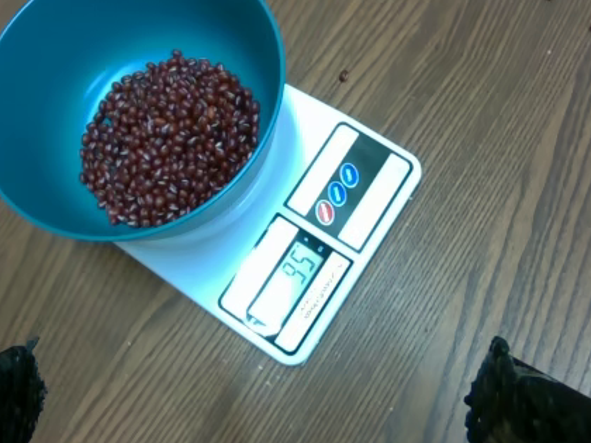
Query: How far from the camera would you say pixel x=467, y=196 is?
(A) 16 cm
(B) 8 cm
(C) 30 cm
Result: (C)
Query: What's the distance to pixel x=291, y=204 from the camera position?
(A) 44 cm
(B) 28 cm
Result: (B)
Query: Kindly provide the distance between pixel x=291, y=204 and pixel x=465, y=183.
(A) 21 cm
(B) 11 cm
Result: (B)
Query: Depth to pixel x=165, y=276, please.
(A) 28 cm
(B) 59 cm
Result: (A)
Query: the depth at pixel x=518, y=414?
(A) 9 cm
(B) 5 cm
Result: (A)
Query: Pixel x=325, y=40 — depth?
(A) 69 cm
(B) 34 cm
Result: (B)
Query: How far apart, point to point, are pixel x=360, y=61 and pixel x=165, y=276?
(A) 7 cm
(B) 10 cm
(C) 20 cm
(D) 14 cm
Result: (C)
